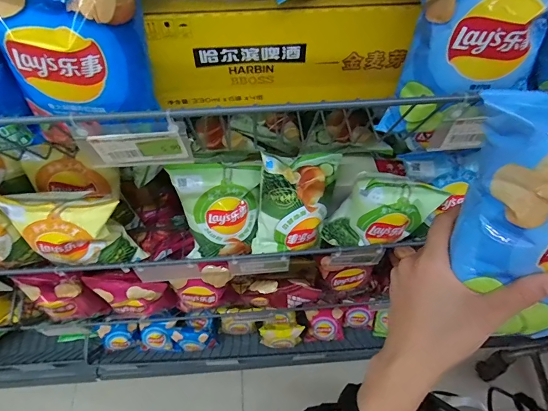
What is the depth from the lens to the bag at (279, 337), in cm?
107.0
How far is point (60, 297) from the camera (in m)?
0.734
